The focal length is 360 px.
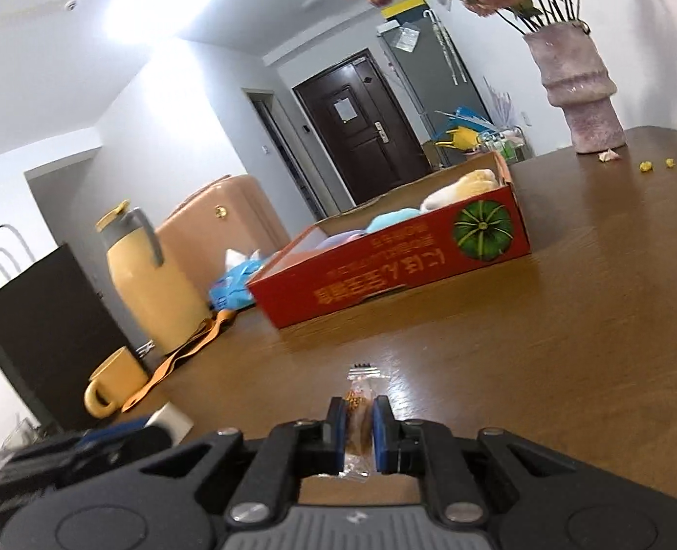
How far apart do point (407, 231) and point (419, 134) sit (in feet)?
15.155

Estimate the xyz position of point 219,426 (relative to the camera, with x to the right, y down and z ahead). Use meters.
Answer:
(-0.116, 0.140, 0.312)

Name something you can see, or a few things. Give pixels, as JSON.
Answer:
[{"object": "clear-wrapped snack", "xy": [359, 417]}]

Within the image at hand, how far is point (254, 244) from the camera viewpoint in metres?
0.727

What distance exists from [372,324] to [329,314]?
0.288ft

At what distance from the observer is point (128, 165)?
308.4cm

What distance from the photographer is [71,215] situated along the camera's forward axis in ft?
11.444

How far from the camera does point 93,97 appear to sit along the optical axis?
2548 millimetres

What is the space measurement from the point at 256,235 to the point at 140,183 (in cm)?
310.0

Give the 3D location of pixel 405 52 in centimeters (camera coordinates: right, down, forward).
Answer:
(52.8, -190.7, 262.4)

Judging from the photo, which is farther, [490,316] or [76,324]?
[76,324]

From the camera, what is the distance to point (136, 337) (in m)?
3.982

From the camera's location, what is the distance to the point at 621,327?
0.170m

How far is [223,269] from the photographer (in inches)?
30.25

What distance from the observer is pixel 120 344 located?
0.650 metres

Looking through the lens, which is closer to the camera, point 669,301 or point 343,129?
point 669,301

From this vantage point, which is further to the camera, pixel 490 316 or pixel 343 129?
pixel 343 129

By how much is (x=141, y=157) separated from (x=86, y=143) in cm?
74.6
